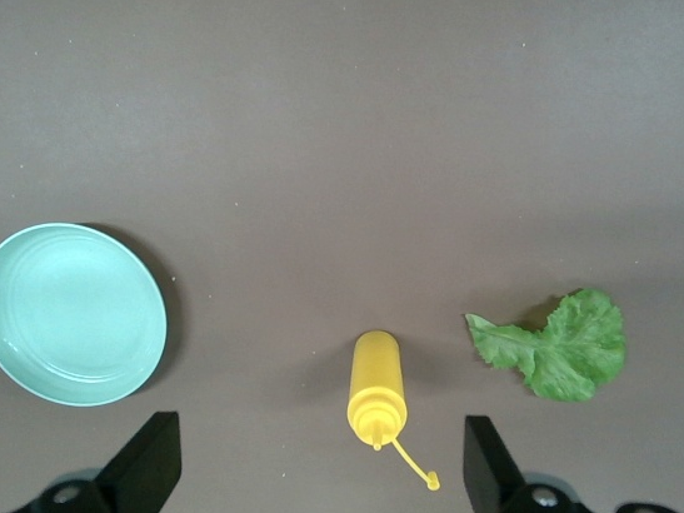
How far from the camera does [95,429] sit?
56.3cm

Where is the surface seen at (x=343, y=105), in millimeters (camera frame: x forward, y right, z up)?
(466, 1, 146)

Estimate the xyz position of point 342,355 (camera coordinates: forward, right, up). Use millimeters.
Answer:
(523, 0, -107)

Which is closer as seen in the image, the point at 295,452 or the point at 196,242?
the point at 196,242

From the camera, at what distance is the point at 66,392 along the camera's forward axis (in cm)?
53.5

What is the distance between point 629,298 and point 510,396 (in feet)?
0.527

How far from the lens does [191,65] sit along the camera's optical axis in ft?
1.534

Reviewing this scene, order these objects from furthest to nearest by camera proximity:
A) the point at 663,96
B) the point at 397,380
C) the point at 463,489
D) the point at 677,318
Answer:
the point at 463,489 > the point at 677,318 > the point at 663,96 > the point at 397,380

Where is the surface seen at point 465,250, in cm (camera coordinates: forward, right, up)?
(48.9, 12.6, 0.6)

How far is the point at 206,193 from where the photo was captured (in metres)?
0.494

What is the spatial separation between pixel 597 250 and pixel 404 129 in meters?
0.231

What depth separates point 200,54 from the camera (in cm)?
46.5

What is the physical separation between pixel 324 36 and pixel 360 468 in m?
0.461

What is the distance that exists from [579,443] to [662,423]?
9.1 centimetres

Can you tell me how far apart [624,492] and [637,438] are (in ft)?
0.224

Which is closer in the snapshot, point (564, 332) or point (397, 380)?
point (397, 380)

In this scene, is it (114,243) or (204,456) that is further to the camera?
(204,456)

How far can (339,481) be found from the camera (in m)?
0.557

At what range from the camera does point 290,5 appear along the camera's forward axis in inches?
17.71

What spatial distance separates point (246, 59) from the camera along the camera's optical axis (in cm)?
46.3

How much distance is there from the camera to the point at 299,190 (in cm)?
48.7

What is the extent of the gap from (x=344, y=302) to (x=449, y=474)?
0.236 metres

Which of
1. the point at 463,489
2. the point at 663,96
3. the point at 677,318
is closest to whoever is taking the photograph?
the point at 663,96
